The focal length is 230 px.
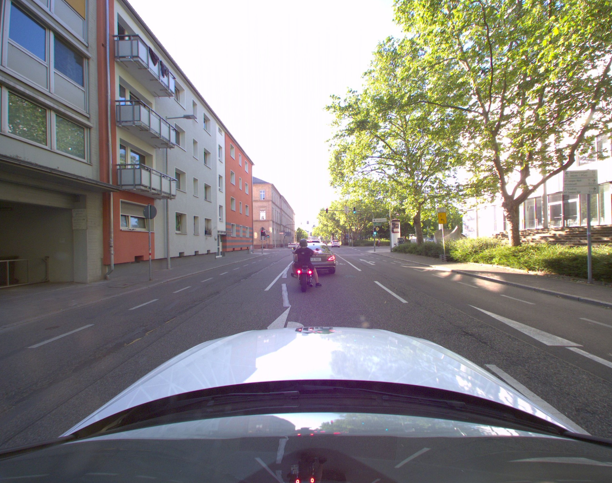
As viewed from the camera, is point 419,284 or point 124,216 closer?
point 419,284

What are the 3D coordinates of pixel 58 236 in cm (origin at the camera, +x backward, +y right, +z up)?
(-930, -972, 19)

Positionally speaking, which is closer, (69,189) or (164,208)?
(69,189)

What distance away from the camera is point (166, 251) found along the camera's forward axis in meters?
13.4

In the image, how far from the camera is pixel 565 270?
26.0ft

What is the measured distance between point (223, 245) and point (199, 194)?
253 inches

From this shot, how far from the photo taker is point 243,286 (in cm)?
823

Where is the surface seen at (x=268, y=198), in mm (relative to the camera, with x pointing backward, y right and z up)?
(-48822, -7928, 8916)

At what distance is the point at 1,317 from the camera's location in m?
5.27

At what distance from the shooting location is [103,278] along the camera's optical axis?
31.7ft

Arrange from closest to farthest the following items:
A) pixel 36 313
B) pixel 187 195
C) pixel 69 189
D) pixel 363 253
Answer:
1. pixel 36 313
2. pixel 69 189
3. pixel 187 195
4. pixel 363 253

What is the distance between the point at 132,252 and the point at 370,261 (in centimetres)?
1389

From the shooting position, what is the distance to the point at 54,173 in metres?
7.07

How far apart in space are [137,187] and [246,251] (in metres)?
19.7

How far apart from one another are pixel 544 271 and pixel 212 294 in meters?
12.2

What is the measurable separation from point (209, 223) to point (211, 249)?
2.15 m

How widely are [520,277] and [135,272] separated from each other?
16.4 m

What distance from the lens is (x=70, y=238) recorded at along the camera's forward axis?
9.27 m

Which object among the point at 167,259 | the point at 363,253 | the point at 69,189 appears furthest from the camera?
the point at 363,253

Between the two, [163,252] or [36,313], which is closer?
[36,313]

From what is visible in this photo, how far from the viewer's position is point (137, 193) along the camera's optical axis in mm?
11133

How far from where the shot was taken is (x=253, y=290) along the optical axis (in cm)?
741

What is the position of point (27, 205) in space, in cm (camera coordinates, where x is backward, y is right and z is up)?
(-930, -1092, 140)
